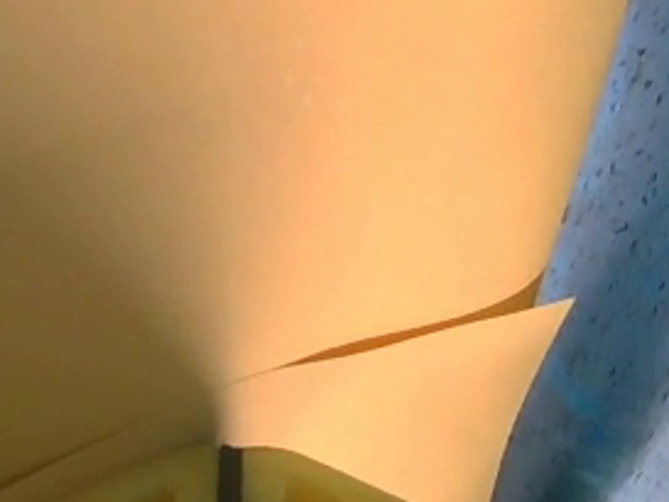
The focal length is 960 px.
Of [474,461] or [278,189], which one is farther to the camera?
[474,461]

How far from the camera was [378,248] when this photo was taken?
0.107 m

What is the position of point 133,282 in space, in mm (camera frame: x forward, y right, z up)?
(77, -16, -3)

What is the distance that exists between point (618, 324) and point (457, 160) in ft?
0.283

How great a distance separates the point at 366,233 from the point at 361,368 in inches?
0.71

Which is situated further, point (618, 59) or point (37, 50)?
point (618, 59)

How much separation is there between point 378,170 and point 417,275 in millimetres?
20

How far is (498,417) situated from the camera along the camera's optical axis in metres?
0.154

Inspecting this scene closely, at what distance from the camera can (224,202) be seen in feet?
0.272

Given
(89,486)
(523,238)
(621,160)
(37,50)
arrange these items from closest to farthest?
(37,50)
(89,486)
(523,238)
(621,160)

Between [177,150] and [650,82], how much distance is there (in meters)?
0.102

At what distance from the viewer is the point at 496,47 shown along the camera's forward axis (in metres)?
0.111

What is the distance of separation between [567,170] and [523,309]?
0.022 meters

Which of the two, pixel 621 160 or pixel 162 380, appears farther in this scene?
pixel 621 160

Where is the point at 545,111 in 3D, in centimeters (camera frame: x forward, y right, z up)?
(12.6, 2.7, 1.8)

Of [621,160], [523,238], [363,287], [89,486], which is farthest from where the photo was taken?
[621,160]

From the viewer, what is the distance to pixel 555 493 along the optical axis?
0.632 ft

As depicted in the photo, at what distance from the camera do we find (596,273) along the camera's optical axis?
16.7cm

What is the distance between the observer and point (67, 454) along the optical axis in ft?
0.258

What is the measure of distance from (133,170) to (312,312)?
0.110 feet

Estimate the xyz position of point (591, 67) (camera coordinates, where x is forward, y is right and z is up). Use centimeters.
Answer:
(13.3, 3.5, 2.5)

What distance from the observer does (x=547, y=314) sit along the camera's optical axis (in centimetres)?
15.4

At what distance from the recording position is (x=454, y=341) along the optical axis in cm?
13.1
